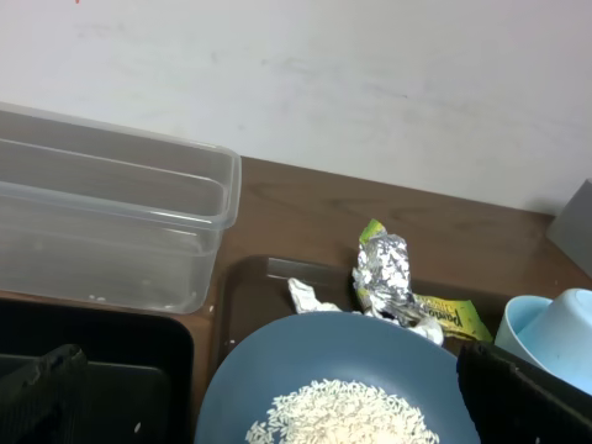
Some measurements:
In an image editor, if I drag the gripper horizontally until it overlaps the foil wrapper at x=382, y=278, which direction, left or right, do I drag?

Right.

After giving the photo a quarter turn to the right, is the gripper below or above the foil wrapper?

Above.

